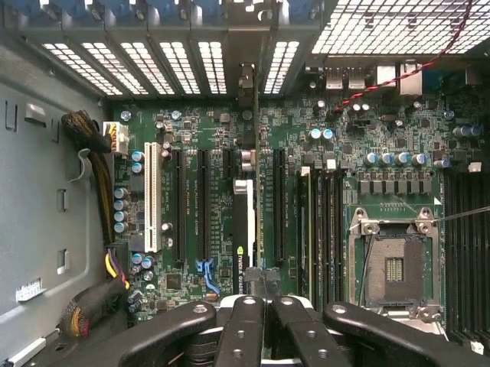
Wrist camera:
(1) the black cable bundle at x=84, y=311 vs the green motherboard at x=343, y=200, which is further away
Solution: The green motherboard is the farther one.
